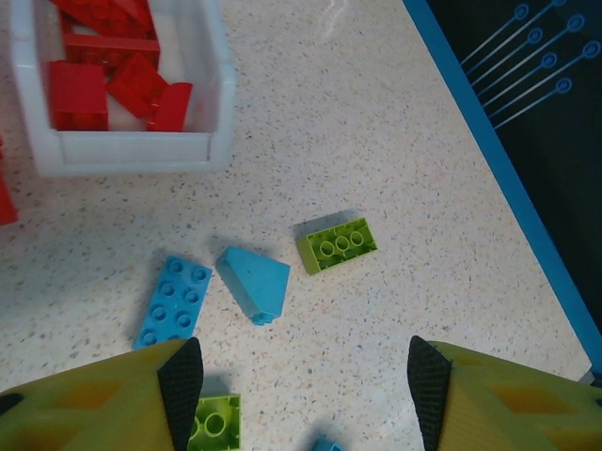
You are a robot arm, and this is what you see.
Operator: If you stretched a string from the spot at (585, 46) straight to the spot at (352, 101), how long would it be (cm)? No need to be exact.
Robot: 28 cm.
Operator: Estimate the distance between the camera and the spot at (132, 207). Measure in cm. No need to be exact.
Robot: 26 cm.
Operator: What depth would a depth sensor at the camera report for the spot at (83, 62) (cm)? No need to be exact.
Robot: 26 cm.
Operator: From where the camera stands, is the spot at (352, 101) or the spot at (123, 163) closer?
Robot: The spot at (123, 163).
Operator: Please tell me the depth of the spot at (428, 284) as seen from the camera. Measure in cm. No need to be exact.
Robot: 36 cm.
